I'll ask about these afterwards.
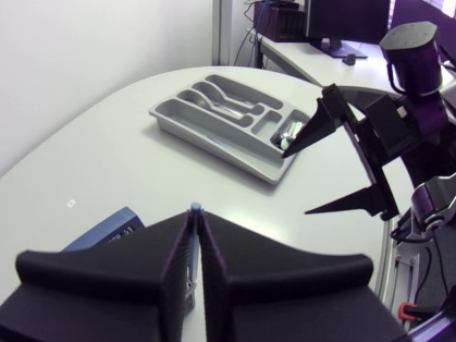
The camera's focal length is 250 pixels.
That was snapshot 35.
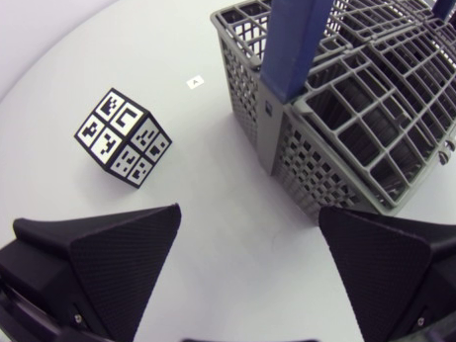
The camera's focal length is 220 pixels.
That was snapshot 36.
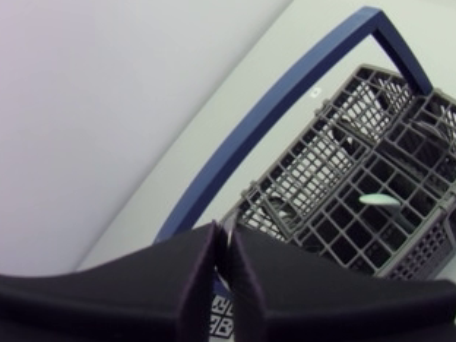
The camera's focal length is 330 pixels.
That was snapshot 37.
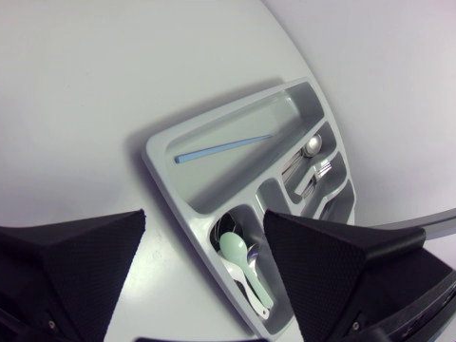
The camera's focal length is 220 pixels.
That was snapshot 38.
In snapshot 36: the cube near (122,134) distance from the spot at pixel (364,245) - 6.8 in.
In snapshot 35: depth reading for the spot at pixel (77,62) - 23.0 in.
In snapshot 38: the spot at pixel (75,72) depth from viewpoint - 6.1 in.
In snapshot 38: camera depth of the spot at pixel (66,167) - 5.6 in.
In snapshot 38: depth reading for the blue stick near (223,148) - 10.2 in.
